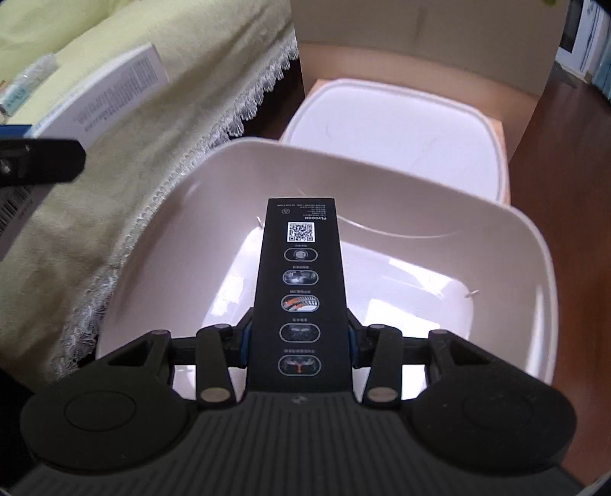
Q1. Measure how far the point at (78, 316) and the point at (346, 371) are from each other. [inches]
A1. 15.4 inches

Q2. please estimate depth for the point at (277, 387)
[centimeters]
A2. 7.9 centimeters

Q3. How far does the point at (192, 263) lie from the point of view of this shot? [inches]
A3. 9.1 inches

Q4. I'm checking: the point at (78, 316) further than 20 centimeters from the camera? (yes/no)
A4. Yes

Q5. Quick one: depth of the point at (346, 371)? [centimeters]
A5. 8.3 centimeters

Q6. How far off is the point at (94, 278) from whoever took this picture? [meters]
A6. 0.313 meters

